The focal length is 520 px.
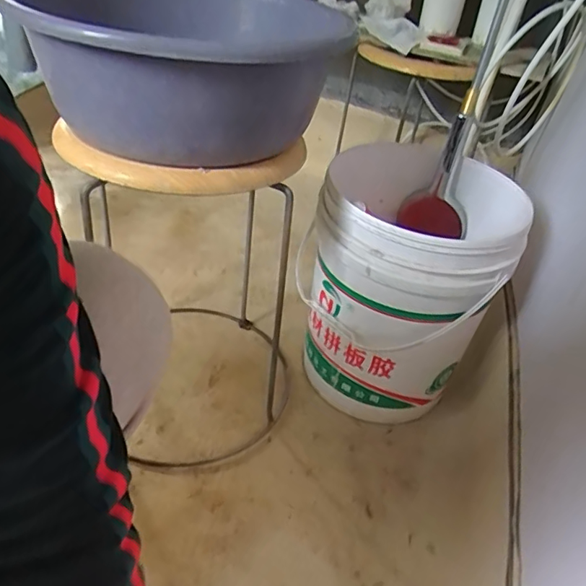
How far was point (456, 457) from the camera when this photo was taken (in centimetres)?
77.2

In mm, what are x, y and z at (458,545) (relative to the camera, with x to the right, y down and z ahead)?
(214, 326, 670)

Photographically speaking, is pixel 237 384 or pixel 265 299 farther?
pixel 265 299

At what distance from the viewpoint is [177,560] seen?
649mm

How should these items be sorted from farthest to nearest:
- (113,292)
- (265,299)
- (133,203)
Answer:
(133,203), (265,299), (113,292)

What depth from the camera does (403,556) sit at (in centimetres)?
67.0

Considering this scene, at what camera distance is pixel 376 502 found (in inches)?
28.60

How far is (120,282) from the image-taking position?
1.258ft

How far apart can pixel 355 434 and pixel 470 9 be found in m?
1.125

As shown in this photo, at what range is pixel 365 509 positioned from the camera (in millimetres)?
721

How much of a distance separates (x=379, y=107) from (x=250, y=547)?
1.121 metres

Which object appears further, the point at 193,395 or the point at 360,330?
the point at 193,395

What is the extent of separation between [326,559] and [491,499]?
24.0 cm

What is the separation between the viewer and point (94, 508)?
325 millimetres

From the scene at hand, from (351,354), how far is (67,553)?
1.697ft

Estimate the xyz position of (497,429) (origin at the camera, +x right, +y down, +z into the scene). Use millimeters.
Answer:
(300, 199, 761)

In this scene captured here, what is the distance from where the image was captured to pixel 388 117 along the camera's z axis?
1.356m

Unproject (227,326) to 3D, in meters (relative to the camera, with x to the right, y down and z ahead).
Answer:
(-0.124, 0.064, 0.989)

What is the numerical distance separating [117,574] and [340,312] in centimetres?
48.3

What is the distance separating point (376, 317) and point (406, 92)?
75.1 centimetres

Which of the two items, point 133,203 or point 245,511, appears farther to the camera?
point 133,203

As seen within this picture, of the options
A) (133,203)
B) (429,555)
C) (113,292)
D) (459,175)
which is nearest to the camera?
(113,292)

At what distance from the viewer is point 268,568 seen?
0.633 metres
